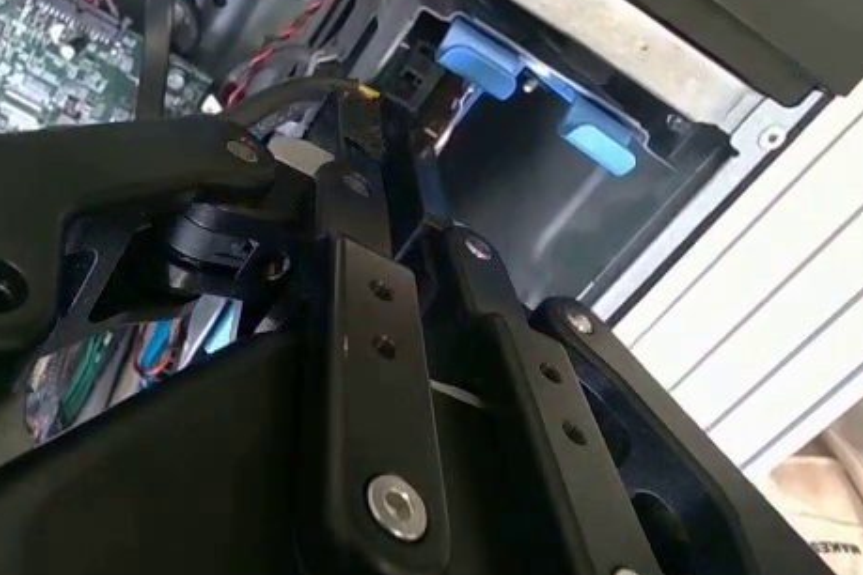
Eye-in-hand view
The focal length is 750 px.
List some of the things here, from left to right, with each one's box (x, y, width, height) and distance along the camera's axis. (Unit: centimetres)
1. blue plastic latch: [438, 17, 85, 83]; 14.4 cm
2. blue plastic latch: [558, 98, 77, 79]; 14.9 cm

